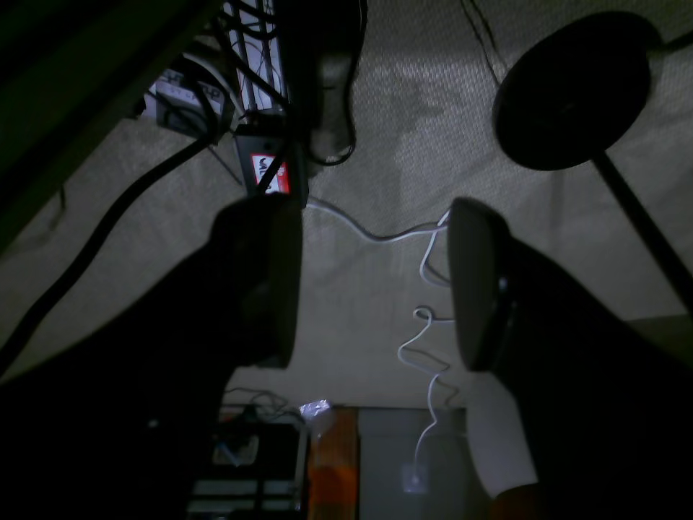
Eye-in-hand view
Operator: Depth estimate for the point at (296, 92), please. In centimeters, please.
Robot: I'd estimate 58.9 cm.
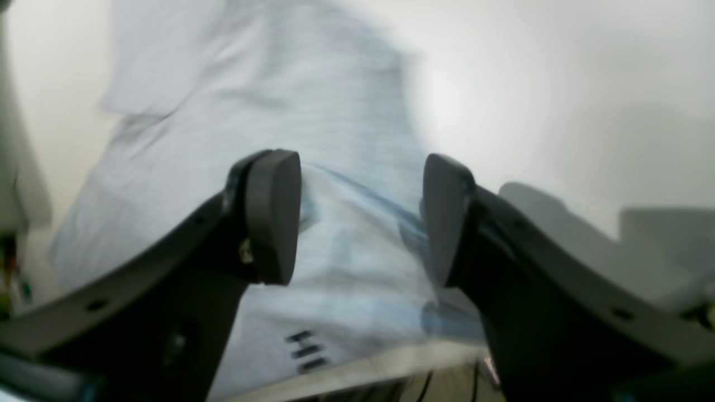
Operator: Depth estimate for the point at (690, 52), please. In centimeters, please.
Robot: I'd estimate 13.8 cm.
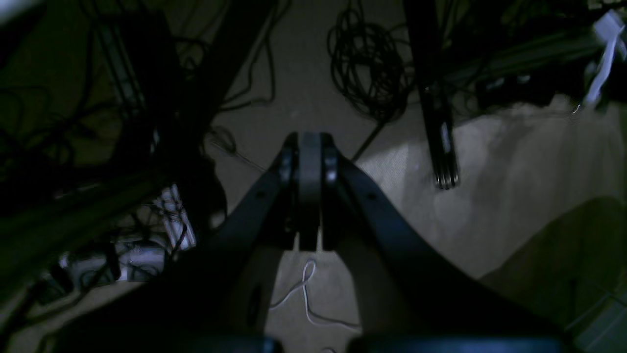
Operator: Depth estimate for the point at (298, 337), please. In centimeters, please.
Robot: I'd estimate 87.3 cm.
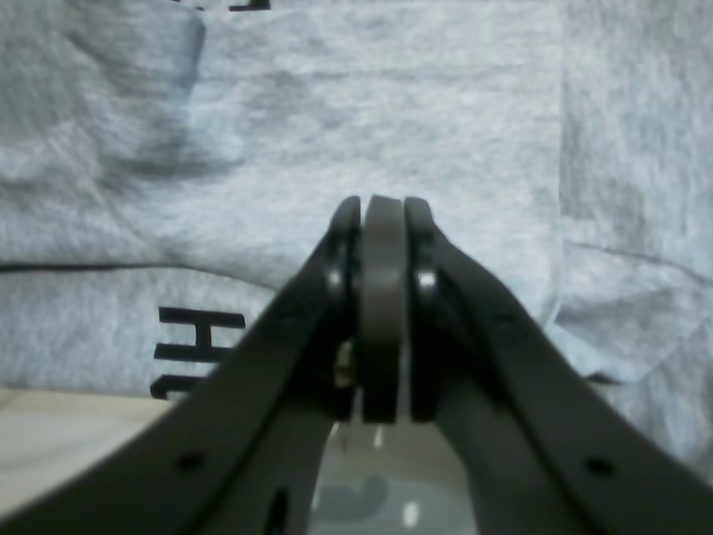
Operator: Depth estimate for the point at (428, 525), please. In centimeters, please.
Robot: I'd estimate 19.0 cm.
